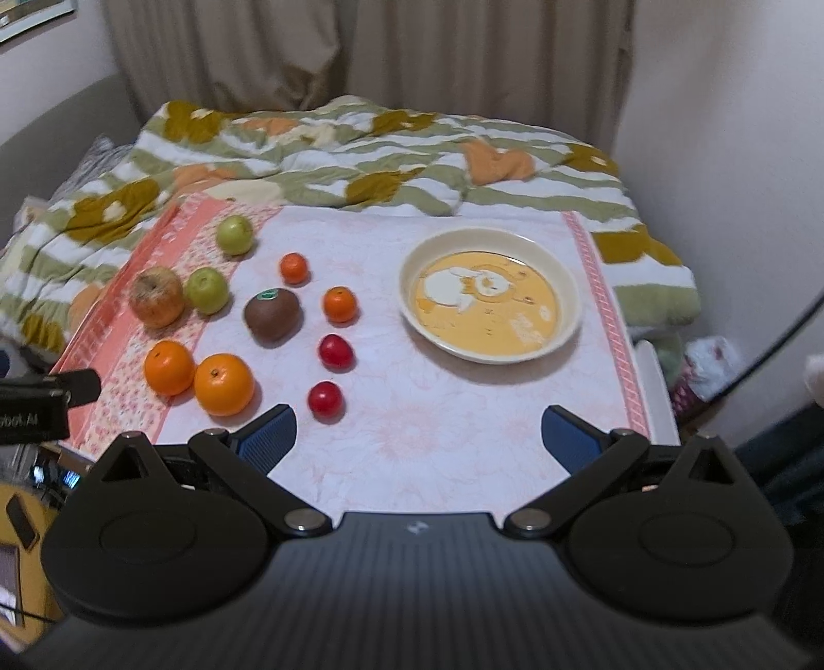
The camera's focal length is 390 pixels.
Input: gripper aperture needed for the red fruit at (336,352)?
Output: 37 mm.
Input: how far between the cream plate at (467,291) and the bowl at (493,240)
Output: 86 mm.
Input: Can you see whether the bowl at (493,240) or the wrinkled brownish apple at (155,294) is farther from the camera?
Output: The bowl.
Input: How far off is the red fruit at (336,352) from whoever took this picture?
Output: 357 mm.
Input: Give me the direct distance from the wrinkled brownish apple at (155,294) to the red fruit at (336,352).
Output: 226 mm.
